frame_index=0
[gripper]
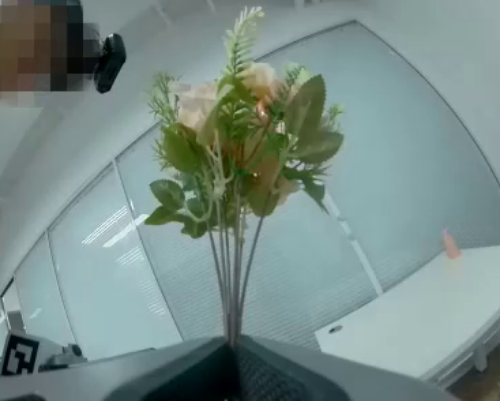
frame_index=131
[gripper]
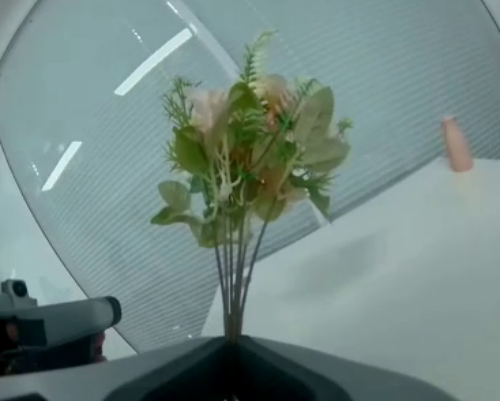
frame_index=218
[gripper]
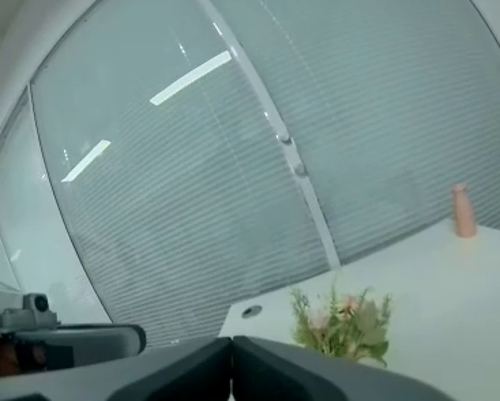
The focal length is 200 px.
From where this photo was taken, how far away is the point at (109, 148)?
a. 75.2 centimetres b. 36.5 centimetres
a
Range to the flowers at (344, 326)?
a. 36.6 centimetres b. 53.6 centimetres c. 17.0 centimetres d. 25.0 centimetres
d
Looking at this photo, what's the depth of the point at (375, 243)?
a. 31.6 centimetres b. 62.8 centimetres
b
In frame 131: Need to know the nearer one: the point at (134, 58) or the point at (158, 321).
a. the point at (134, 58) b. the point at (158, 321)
a
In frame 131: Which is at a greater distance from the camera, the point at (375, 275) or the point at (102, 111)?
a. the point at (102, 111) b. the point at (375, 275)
a
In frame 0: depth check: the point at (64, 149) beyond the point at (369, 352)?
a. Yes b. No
a
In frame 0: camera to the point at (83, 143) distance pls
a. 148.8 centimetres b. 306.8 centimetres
a
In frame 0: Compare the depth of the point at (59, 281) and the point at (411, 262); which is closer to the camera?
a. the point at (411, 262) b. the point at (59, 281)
a
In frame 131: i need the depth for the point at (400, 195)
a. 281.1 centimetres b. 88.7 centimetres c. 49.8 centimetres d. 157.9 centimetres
c
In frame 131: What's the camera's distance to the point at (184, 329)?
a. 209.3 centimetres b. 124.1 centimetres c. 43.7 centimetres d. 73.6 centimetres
d
